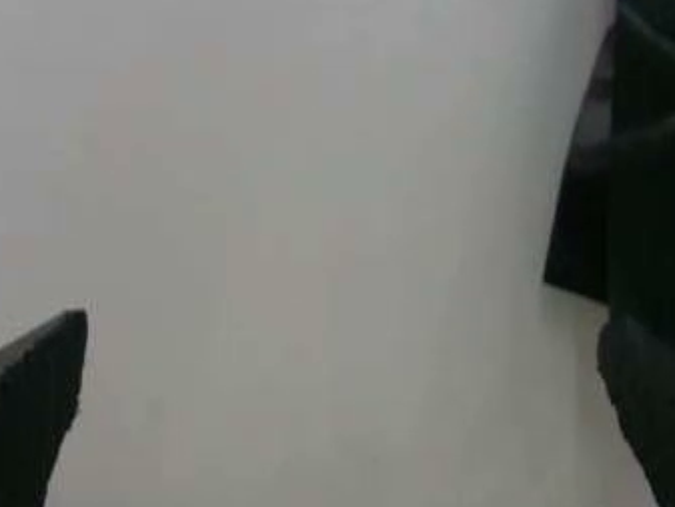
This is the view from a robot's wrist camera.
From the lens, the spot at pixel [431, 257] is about 0.515 m away.
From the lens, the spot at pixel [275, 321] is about 0.529 m away.
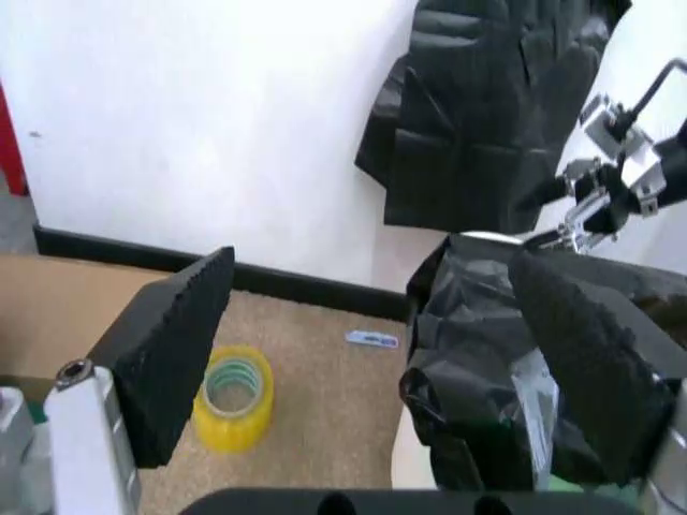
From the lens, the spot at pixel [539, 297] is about 0.108 m away.
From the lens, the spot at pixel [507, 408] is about 0.225 m away.
